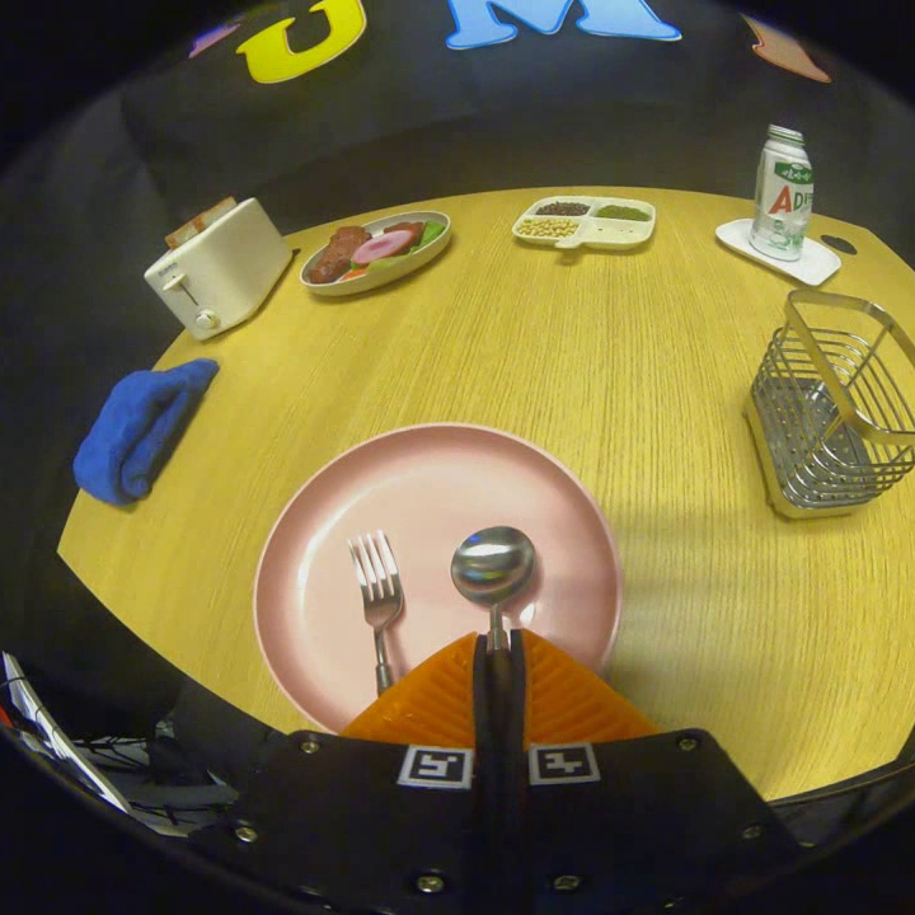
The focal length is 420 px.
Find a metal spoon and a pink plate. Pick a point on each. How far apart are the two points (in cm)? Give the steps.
Metal spoon: at (493, 566), depth ≈ 16.9 cm
Pink plate: at (441, 483), depth ≈ 22.3 cm
Gap across the image ≈ 4.8 cm
Depth gap = 22.3 - 16.9 = 5.4 cm
Straight-line distance = √(gap across the image² + depth gap²) = √(4.8² + 5.4²) = 7.2 cm
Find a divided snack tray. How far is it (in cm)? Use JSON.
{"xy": [586, 221], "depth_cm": 37.5}
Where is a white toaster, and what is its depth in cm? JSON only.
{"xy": [219, 267], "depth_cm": 34.0}
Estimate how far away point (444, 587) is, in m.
0.193
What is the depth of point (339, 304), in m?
0.391
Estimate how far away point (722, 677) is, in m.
0.145
